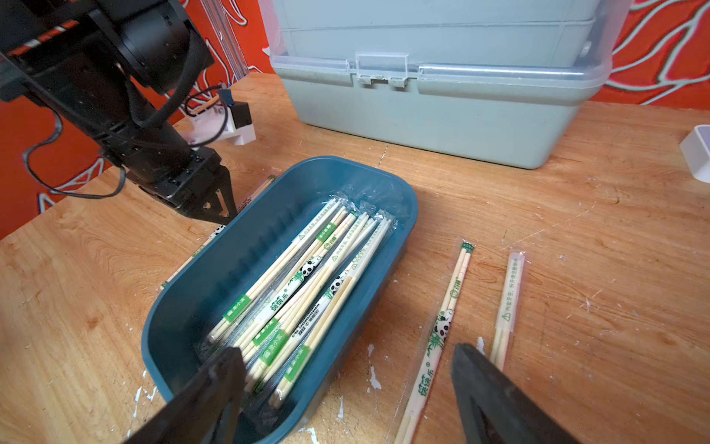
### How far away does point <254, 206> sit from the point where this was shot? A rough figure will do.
27 centimeters

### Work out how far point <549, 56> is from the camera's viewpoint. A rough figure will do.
24 centimeters

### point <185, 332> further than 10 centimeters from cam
Yes

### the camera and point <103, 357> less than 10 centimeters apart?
No

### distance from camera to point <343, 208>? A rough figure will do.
32 centimeters

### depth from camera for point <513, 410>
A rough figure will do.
6 centimeters

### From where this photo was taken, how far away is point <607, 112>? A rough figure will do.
36 centimeters

